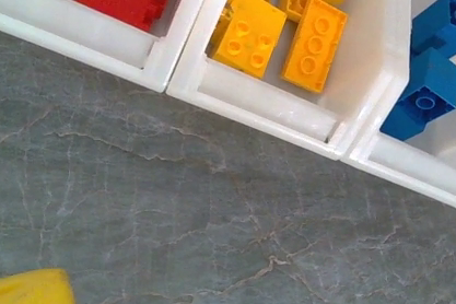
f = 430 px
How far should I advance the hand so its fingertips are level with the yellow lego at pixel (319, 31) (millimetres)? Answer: 251mm
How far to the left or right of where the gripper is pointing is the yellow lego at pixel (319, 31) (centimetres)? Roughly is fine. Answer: 3cm right
